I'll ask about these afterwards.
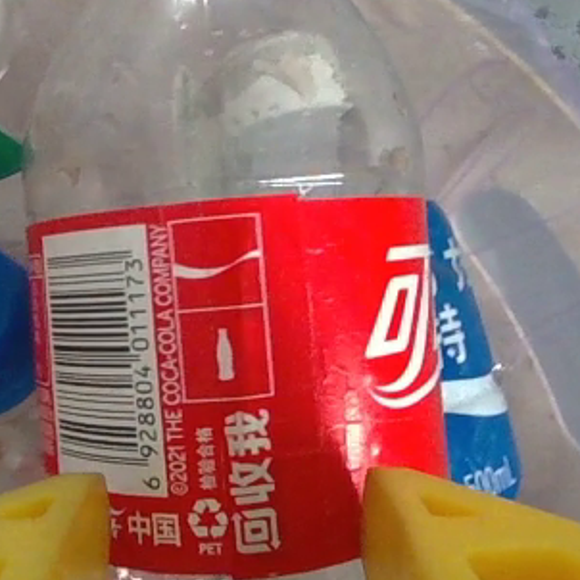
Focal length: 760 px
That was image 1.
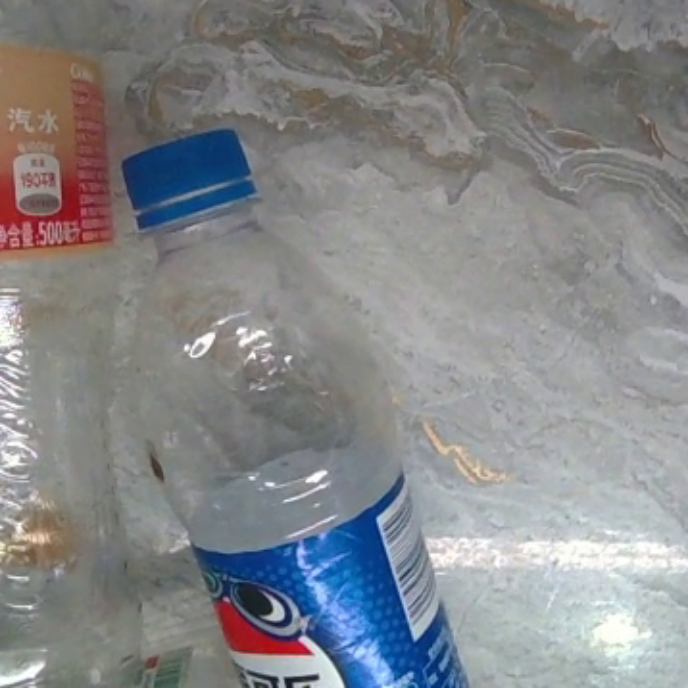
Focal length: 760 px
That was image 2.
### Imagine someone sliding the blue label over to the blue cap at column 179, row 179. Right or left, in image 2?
Left

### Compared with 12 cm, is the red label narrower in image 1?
Yes

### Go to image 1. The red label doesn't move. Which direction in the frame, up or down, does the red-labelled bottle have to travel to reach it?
Down

